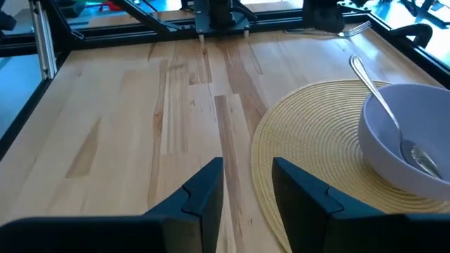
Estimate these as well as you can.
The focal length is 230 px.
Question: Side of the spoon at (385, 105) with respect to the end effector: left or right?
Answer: right

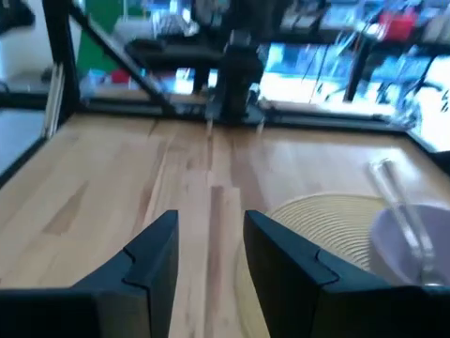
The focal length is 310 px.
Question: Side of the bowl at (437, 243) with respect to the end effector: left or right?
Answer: right

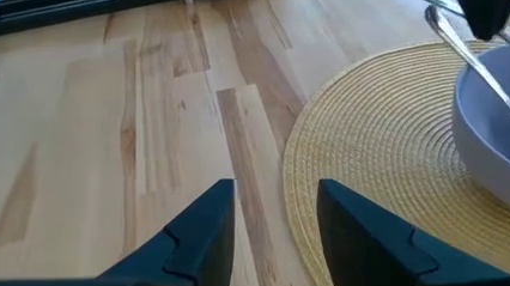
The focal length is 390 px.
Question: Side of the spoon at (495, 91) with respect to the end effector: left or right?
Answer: right

